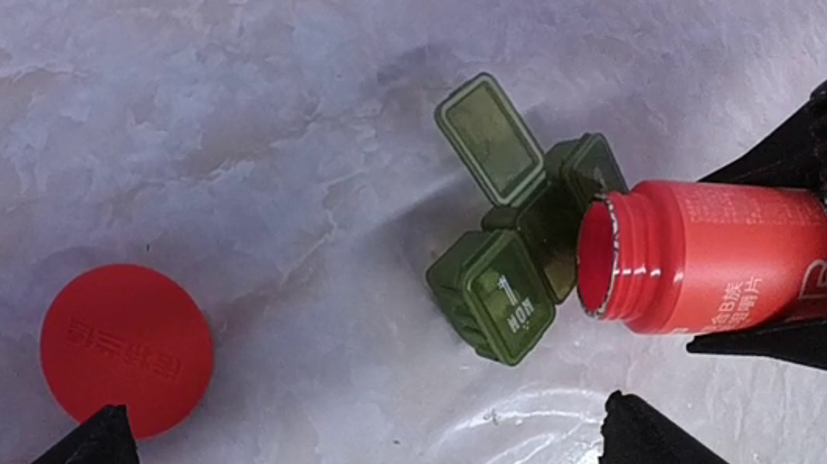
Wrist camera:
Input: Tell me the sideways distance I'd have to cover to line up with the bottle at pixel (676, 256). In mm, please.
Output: Right by 90 mm.
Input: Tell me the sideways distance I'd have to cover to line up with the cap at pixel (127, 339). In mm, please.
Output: Left by 67 mm.
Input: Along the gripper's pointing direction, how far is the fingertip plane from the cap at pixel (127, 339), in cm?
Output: Roughly 4.2 cm.
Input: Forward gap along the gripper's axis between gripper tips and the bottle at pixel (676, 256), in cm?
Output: Roughly 5.2 cm.
